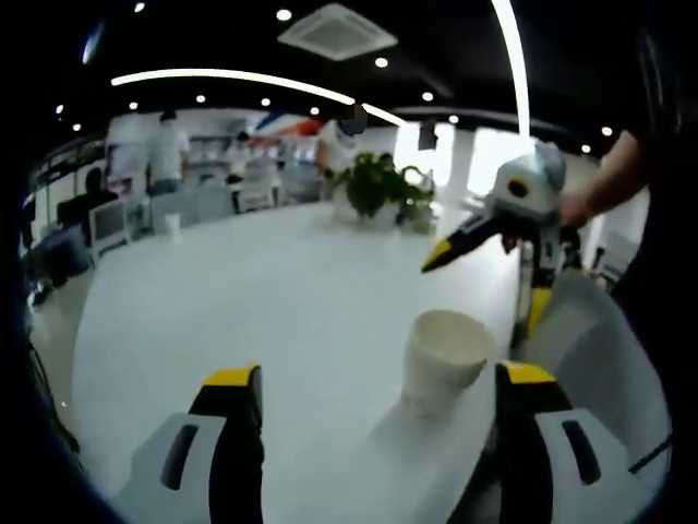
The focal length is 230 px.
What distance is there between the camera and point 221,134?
3447 millimetres

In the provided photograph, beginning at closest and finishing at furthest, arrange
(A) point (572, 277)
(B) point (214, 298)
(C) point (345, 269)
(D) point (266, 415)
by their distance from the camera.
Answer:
1. (D) point (266, 415)
2. (A) point (572, 277)
3. (B) point (214, 298)
4. (C) point (345, 269)

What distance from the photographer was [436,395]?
0.590 ft

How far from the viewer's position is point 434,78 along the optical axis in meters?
2.828

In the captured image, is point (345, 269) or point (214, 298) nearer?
point (214, 298)

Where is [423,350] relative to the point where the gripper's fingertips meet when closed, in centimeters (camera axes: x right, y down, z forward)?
(4.1, 1.2, 4.3)

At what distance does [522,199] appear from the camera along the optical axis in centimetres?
20.0

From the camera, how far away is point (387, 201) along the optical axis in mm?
863

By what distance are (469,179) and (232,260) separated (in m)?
5.113

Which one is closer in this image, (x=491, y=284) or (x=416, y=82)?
(x=491, y=284)

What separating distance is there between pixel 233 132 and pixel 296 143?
4.797 ft

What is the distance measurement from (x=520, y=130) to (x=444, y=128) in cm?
180.1

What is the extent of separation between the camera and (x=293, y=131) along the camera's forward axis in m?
4.535

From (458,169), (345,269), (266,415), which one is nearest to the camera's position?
(266,415)

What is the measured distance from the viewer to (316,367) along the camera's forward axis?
268mm

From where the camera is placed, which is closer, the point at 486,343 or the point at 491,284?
the point at 486,343

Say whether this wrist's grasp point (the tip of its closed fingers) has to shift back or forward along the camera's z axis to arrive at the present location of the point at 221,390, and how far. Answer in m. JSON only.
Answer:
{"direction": "back", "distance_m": 0.053}

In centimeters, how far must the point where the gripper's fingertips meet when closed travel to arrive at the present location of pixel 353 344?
20.2

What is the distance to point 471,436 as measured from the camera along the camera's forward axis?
7.37 inches

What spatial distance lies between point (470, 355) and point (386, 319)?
0.707ft

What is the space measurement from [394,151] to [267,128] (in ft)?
10.202

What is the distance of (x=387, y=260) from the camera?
0.625 meters

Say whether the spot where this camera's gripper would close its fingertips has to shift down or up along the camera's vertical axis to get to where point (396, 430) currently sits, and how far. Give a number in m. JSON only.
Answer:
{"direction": "down", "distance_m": 0.116}

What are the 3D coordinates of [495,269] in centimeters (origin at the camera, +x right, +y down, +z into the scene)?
(38.0, 0.1, 65.4)

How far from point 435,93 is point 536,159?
4735 mm

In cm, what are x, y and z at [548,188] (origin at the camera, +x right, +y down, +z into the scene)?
(17.4, -8.0, 17.3)

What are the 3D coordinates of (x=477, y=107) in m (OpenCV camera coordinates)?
(2.069, -3.222, 3.478)
